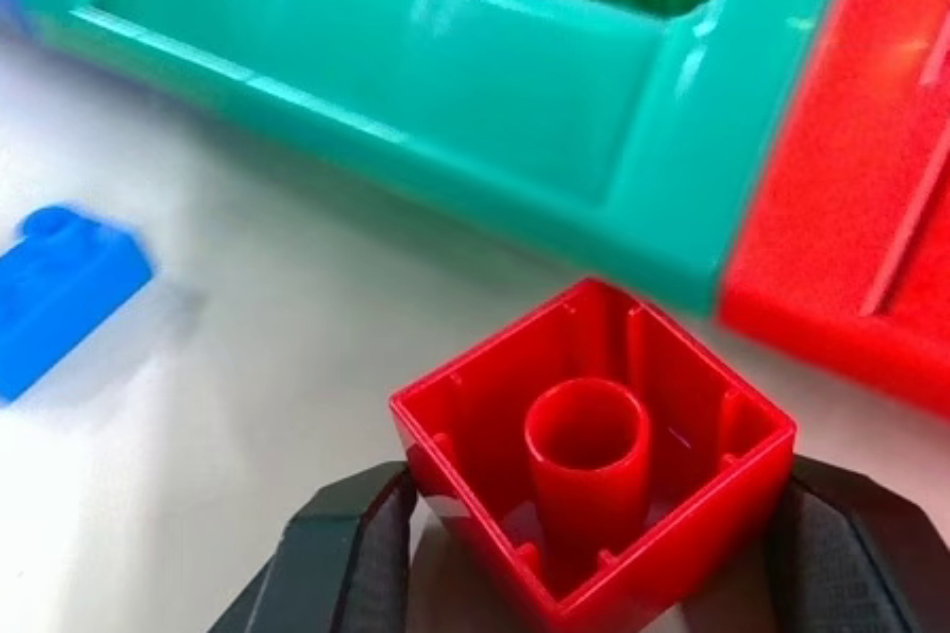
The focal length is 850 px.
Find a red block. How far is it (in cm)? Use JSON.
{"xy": [585, 449], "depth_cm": 9.3}
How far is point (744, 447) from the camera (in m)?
0.082
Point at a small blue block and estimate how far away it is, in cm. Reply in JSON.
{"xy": [5, 321], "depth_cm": 12.1}
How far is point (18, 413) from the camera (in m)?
0.122
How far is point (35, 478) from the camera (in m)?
0.115
